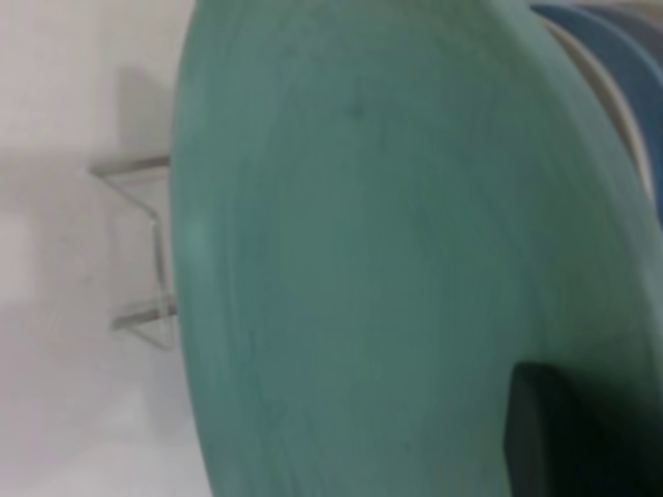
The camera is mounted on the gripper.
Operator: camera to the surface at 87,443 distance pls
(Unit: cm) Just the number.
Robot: 36.3
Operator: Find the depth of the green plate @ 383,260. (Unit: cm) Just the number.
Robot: 20.0
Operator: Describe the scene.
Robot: A large, rounded teal-green object, likely a plate, fills most of this blurry close-up. Thin metal wire stands out against a pale background on the left, and blue and whitish curved edges show at the top right. A dark shape sits in the lower right corner.
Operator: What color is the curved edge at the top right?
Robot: Blue, with a pale stripe
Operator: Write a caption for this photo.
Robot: A blurry close-up of a teal-green plate beside a thin metal wire piece.
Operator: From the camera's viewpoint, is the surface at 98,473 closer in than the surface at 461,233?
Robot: no
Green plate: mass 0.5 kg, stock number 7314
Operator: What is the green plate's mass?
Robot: The green plate's mass is 0.5 kg.
